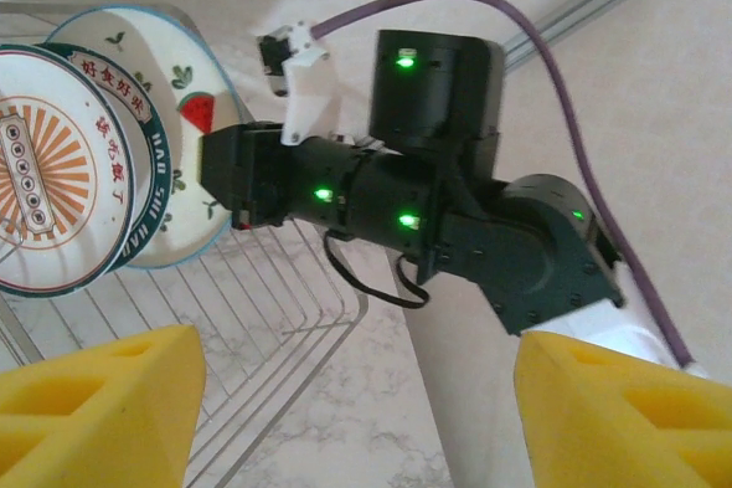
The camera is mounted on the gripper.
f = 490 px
**If the white sunburst plate seen at (49, 195) stays put, which way does the speckled plate seen at (191, 92) go to reach it, right or left?**
left

**Relative to the white sunburst plate seen at (49, 195), is the speckled plate seen at (191, 92) up or down in the image?**
up

